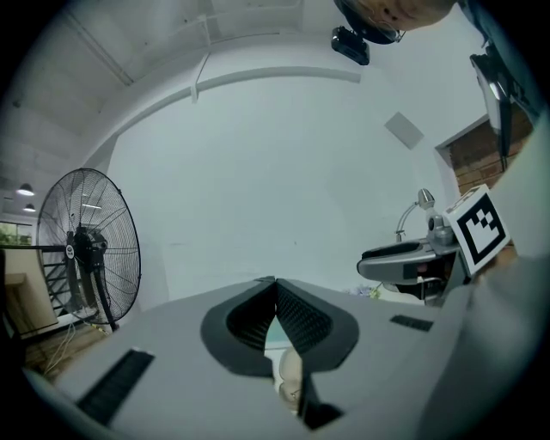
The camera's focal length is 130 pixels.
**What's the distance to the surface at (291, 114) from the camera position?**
Approx. 581 millimetres

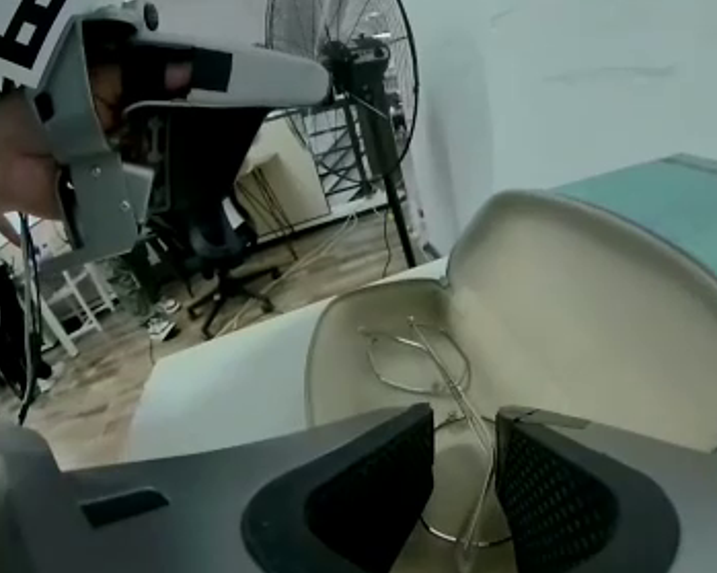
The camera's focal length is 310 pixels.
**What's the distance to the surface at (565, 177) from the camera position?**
Approx. 463 millimetres

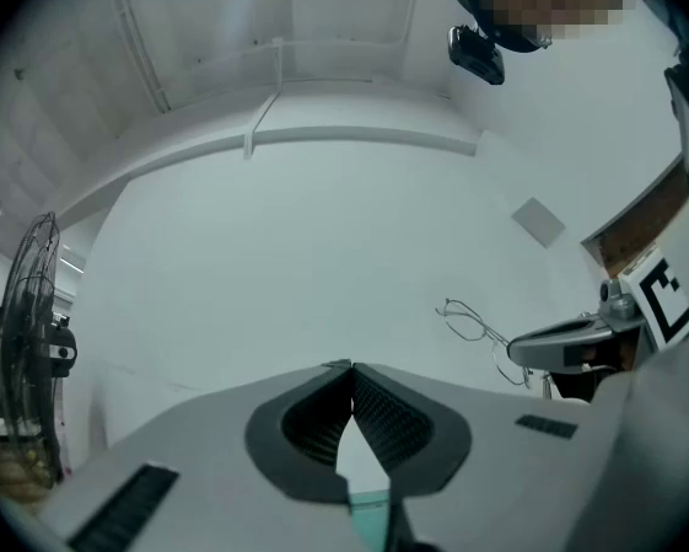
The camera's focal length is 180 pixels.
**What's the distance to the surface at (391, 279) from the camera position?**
Approx. 498 millimetres

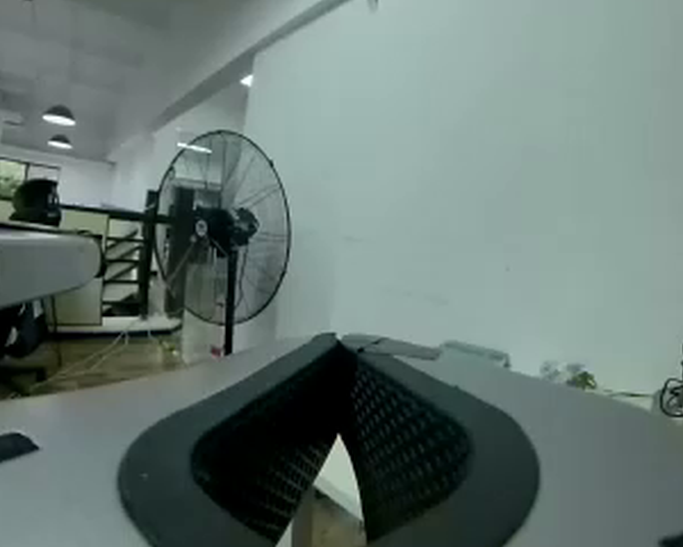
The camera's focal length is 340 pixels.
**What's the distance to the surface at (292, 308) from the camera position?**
Approx. 1503 millimetres

